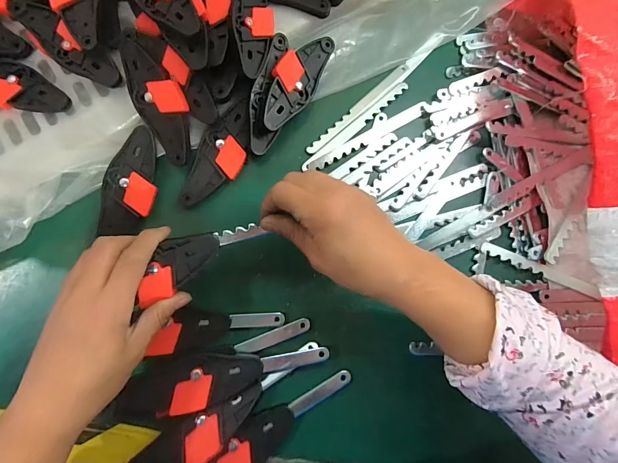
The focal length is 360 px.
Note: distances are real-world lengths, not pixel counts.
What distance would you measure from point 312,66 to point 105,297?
0.290m

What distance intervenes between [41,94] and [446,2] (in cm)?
44.3

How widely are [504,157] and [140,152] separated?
380 mm

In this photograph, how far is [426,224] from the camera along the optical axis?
37.3cm

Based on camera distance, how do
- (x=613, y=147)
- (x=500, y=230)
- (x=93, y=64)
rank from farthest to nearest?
(x=500, y=230) → (x=93, y=64) → (x=613, y=147)

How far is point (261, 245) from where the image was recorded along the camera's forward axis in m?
0.362

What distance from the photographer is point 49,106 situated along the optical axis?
33.9 cm

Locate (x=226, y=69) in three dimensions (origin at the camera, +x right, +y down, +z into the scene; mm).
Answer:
(-82, -161, 340)

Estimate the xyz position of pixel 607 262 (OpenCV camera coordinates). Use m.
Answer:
(0.254, 0.025, 0.317)

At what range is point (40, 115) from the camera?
343mm

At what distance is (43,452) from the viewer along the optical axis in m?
0.233

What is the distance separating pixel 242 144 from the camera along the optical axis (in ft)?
1.191

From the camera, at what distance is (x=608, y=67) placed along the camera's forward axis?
0.292 m

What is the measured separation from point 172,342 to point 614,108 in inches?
16.90

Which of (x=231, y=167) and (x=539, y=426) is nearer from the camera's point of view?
(x=539, y=426)

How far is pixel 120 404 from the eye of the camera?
0.332 m

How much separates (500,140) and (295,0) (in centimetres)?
26.5

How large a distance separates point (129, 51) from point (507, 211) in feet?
1.352

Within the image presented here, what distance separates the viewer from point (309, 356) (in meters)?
0.346

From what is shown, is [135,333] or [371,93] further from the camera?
[371,93]

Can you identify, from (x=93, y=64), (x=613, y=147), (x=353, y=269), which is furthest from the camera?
(x=93, y=64)

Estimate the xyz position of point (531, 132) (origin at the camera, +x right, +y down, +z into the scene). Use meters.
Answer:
(0.235, -0.106, 0.380)
